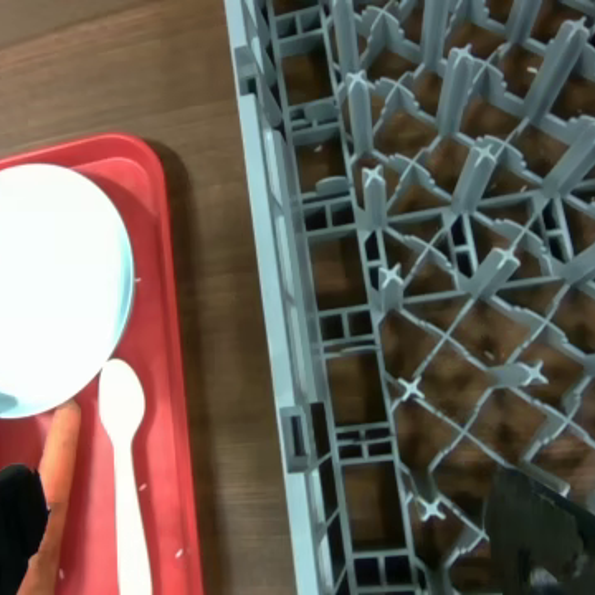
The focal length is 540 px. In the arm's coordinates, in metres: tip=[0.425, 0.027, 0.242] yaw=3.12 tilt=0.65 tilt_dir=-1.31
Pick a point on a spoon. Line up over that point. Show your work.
Spoon: pixel (121, 395)
Where the gripper would land: (343, 426)
Offset right in the picture ≈ -0.149 m
Offset up in the picture ≈ 0.017 m
Picture right, in the arm's axes = (cos(yaw), sin(yaw)) = (cos(3.12), sin(3.12)) = (-1.000, 0.022)
Picture up, in the arm's axes = (-sin(yaw), cos(yaw)) = (-0.022, -1.000)
Move = offset right · picture right + offset up · picture up = -0.149 · (-1.000, 0.022) + 0.017 · (-0.022, -1.000) = (0.149, -0.020) m
Target = tip + move = (0.425, 0.027) + (0.149, -0.020) = (0.574, 0.007) m
Length of the move = √(0.149² + (-0.020)²) = 0.150 m
Lined up already (within 0.02 m)? 0.150 ≥ 0.02, so no
